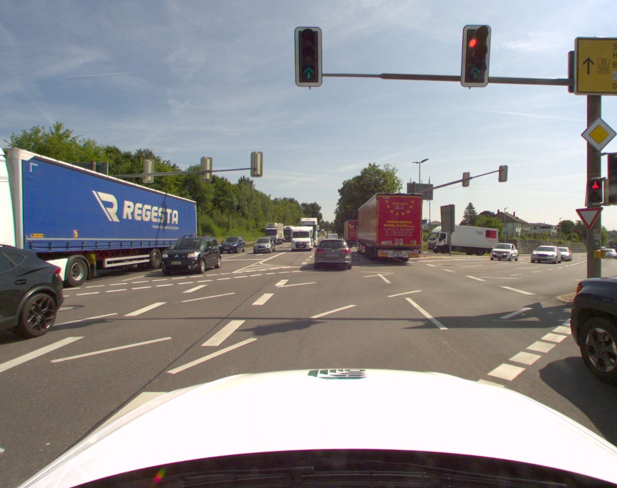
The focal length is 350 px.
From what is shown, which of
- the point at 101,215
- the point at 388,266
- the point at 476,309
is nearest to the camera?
the point at 476,309

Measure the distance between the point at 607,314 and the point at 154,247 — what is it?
18257mm

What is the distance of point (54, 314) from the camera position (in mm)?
6433

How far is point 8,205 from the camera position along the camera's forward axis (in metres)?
9.88

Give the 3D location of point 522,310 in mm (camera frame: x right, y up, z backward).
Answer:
(4445, -1370, -7030)

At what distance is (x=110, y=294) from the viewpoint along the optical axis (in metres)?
10.4

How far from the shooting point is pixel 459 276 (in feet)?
44.4

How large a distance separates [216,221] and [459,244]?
163 feet

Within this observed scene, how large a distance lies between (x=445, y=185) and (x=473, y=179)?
7.82ft

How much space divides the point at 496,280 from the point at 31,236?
49.6 feet

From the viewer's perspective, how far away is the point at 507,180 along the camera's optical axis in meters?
21.3

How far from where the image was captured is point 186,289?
1063 cm

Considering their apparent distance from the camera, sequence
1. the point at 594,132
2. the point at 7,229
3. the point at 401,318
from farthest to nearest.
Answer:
the point at 7,229 > the point at 594,132 > the point at 401,318

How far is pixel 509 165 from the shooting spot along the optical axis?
69.8 ft

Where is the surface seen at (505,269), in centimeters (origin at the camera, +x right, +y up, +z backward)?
(1028, -130, -1772)

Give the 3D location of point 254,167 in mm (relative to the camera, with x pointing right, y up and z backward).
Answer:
(-2771, 3994, -18717)

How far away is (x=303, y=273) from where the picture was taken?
14.4 meters

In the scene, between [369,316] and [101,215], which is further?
[101,215]

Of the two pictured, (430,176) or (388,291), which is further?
(430,176)

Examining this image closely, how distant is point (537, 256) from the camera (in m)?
27.2

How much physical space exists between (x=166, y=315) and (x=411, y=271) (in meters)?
11.4

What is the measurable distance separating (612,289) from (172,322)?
656cm

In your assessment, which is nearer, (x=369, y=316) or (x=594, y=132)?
(x=369, y=316)
